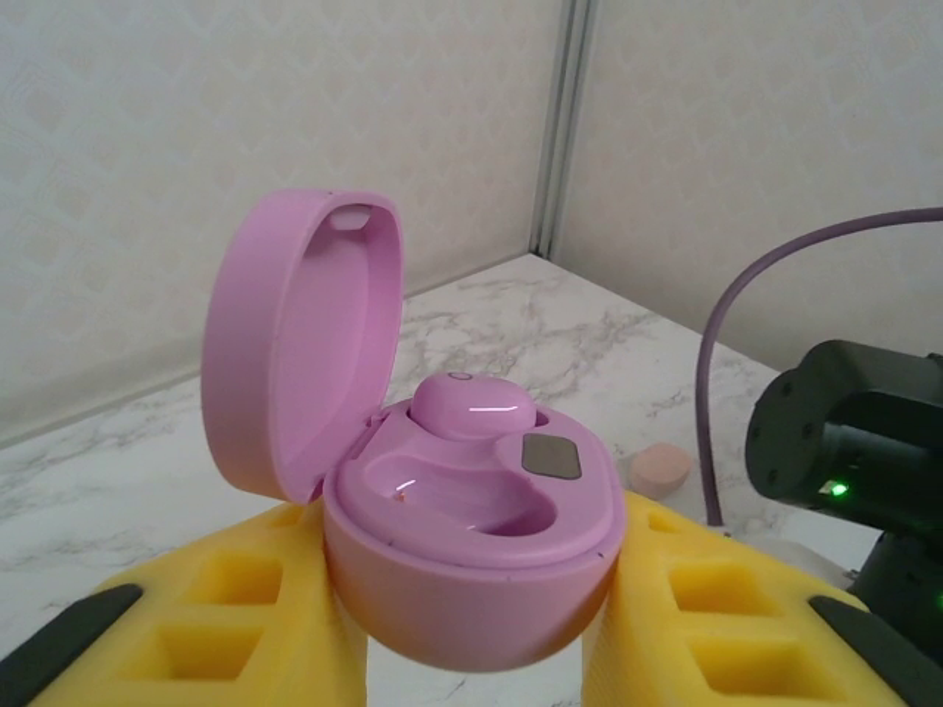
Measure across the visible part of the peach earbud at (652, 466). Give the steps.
Real size ~ 4.5 cm
Edge pixels: (634, 457), (683, 481)
Size in the image = sqrt((683 - 634)**2 + (481 - 457)**2) = 55 px
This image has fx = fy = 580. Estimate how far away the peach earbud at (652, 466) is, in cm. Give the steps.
Depth = focal length * real size / size in the image = 580 * 4.5 / 55 = 47.5 cm
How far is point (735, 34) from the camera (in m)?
0.656
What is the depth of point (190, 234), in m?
0.553
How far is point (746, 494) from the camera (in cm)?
51.5
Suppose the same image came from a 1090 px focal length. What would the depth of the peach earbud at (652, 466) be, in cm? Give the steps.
Depth = focal length * real size / size in the image = 1090 * 4.5 / 55 = 89.2 cm
